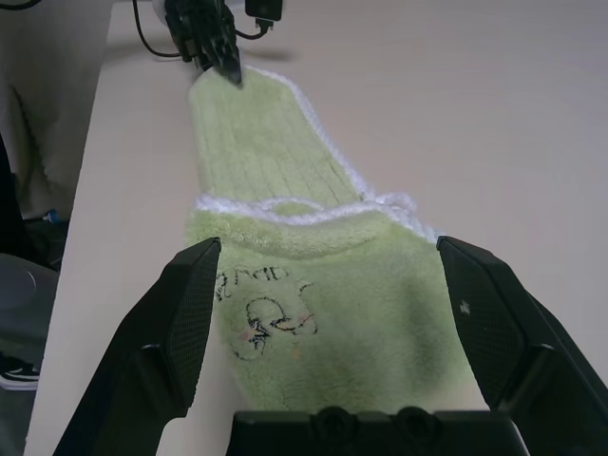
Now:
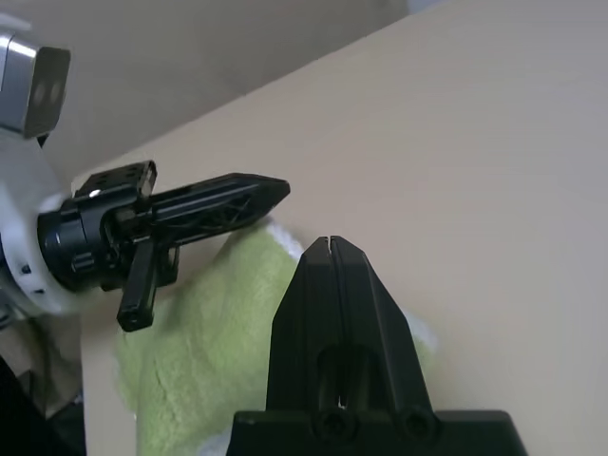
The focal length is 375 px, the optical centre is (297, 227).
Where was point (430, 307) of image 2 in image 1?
[341, 145]
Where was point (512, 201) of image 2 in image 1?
[439, 110]
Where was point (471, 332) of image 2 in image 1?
[358, 163]
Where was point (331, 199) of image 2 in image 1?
[314, 67]
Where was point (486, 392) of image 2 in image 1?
[345, 191]
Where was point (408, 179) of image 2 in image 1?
[379, 74]
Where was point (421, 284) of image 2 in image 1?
[344, 133]
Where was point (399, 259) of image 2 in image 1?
[339, 116]
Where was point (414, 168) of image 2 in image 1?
[388, 69]
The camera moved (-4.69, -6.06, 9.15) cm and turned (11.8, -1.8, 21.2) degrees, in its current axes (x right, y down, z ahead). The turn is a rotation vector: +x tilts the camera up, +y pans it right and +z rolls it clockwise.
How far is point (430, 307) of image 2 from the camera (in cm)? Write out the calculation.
In image 1: (341, 145)
Lens distortion: small
Without the rotation = (341, 145) rotated by (-11.8, 1.8, -21.2) degrees = (333, 210)
Disparity in x = 333 - 430 = -97 px
Pixels from centre = 333 - 297 = 36 px
Depth = (focal length * move right - pixels from centre * move ahead) / disparity = (375 * (-4.69) - 36 * 9.15) / (-97) = (-1758.75 - 329.4) / (-97) = -2088.15 / (-97) = 21.5 cm
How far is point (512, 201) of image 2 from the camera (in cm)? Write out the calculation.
In image 1: (439, 110)
Lens distortion: small
Without the rotation = (439, 110) rotated by (-11.8, 1.8, -21.2) degrees = (408, 145)
Disparity in x = 408 - 512 = -104 px
Pixels from centre = 408 - 297 = 111 px
Depth = (focal length * move right - pixels from centre * move ahead) / disparity = (375 * (-4.69) - 111 * 9.15) / (-104) = (-1758.75 - 1015.65) / (-104) = -2774.4 / (-104) = 26.7 cm
